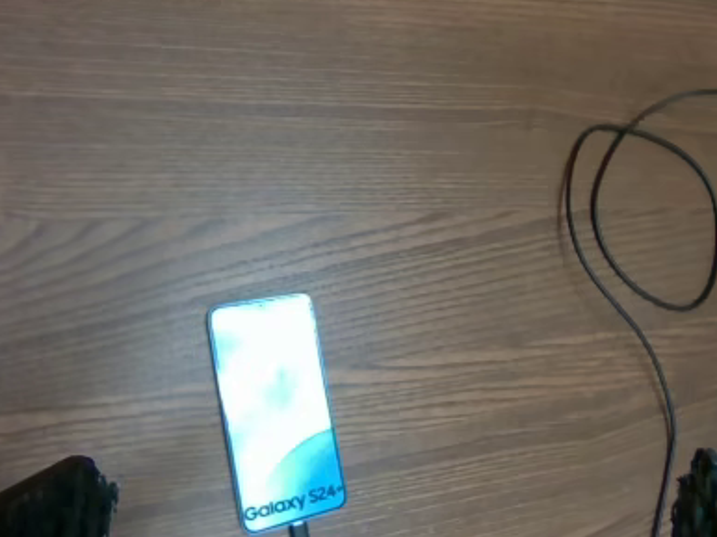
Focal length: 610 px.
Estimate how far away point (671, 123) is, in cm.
65.1
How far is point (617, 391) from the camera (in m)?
0.557
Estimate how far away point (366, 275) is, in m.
0.482
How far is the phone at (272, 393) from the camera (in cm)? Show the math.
Real size ≈ 15.7 cm
Endpoints: (256, 299), (295, 520)
Size in pixels = √((295 − 256)² + (520 − 299)²) = 224 px
Distance = focal length × real size ÷ size in pixels = 610 × 15.7 ÷ 224 = 42.8 cm
